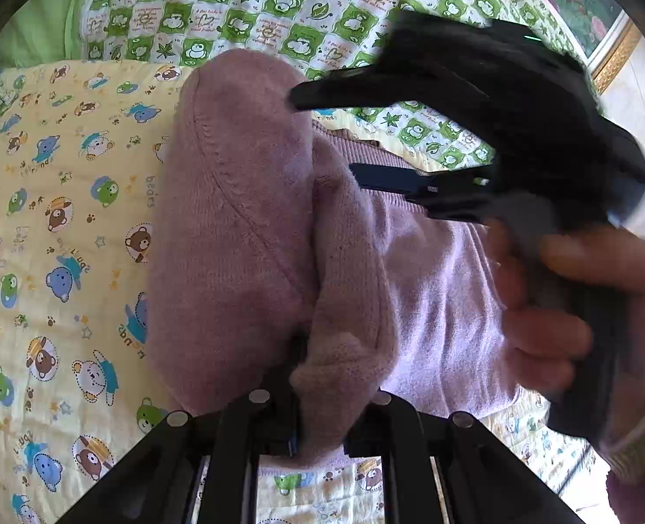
[INFO] Euclidean distance the point at 342,265 to the mauve knitted garment at 247,227: 44 mm
[INFO] distance between the point at 329,413 and the point at 204,256: 77 mm
[INFO] the point at 342,265 behind the point at 343,385 (depth): 26 mm
[INFO] 3D dist the point at 343,385 to the point at 521,416: 343 mm
[INFO] sensor-to-mauve knitted garment at 247,227 distance: 111 mm
[INFO] camera-to-point at 351,221 distance: 109 mm
[INFO] the point at 351,221 ↔ the point at 97,354 distance: 162 mm
